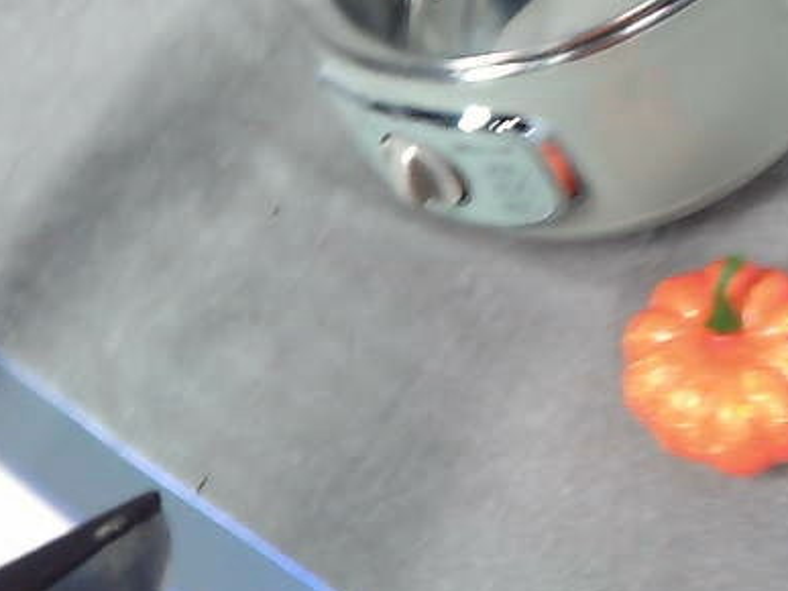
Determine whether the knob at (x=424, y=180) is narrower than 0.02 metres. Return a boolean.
False
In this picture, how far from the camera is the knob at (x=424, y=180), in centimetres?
37.0
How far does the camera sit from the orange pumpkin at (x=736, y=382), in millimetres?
329
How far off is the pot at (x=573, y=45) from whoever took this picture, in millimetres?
303
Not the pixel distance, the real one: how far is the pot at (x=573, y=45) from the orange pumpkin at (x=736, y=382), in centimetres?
13.0
